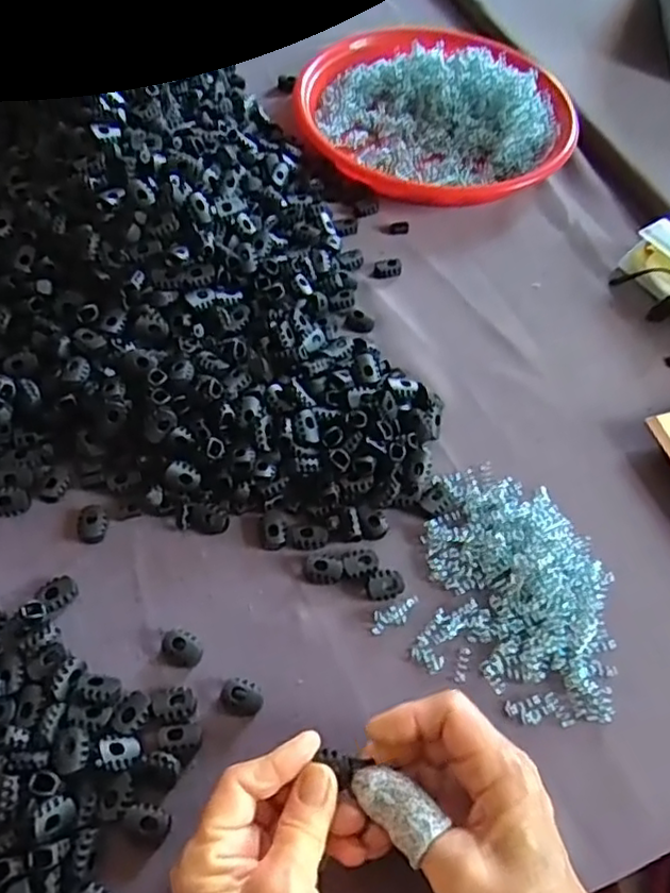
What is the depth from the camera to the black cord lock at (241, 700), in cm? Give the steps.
Edges: (219, 698), (263, 698)
Physical span across the view ≈ 2.3 cm
Span in the image = 263 - 219 = 44 px
Focal length ≈ 680 px
Depth = focal length * physical span / span in the image = 680 * 2.3 / 44 = 35.5 cm
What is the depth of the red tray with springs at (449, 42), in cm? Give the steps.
Edges: (292, 112), (576, 114)
Physical span across the view ≈ 25.9 cm
Span in the image = sqrt((576 - 292)^2 + (114 - 112)^2) = 284 px
Depth = focal length * physical span / span in the image = 680 * 25.9 / 284 = 62.0 cm
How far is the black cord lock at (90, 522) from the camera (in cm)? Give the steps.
Edges: (92, 504), (92, 544)
Physical span across the view ≈ 2.4 cm
Span in the image = 544 - 504 = 40 px
Depth = focal length * physical span / span in the image = 680 * 2.4 / 40 = 40.8 cm
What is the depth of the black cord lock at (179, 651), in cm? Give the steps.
Edges: (160, 648), (202, 648)
Physical span across the view ≈ 2.3 cm
Span in the image = 202 - 160 = 42 px
Depth = focal length * physical span / span in the image = 680 * 2.3 / 42 = 37.2 cm
